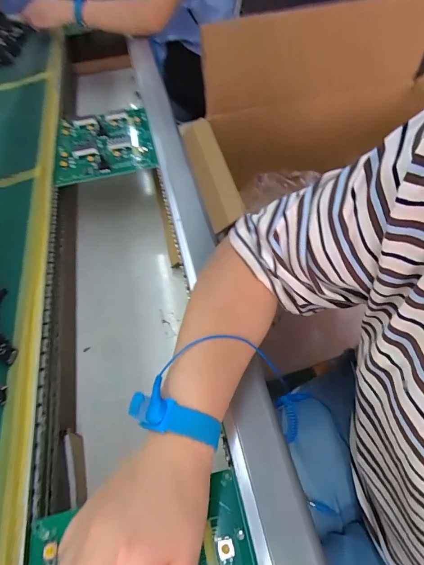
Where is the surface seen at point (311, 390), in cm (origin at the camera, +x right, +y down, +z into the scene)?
(13.4, 14.6, 47.1)

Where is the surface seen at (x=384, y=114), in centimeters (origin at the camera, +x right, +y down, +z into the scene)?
(36.7, -35.6, 74.2)

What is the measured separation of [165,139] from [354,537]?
0.625 metres

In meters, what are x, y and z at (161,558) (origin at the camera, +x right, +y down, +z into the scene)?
(-0.029, 0.156, 0.197)

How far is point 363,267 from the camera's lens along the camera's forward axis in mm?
263

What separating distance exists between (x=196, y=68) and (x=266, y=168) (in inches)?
20.32

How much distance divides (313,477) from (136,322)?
0.993ft

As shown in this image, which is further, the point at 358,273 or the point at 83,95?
the point at 83,95

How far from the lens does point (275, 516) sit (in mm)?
275

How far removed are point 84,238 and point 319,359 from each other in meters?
0.797

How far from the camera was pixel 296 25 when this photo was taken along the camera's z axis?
1.844ft

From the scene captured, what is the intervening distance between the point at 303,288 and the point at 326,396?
0.667ft

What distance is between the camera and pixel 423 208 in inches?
8.18

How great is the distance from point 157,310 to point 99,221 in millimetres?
219

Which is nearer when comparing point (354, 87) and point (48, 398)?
point (48, 398)

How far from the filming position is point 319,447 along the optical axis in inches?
16.32

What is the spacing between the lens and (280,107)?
2.271 feet

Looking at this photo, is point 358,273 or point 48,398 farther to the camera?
point 48,398

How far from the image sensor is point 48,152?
0.548 meters

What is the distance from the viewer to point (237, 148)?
0.749m

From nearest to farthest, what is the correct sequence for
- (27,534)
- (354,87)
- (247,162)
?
1. (27,534)
2. (354,87)
3. (247,162)

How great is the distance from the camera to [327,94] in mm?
679

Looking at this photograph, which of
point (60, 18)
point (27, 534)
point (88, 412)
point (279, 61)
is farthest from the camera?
point (60, 18)
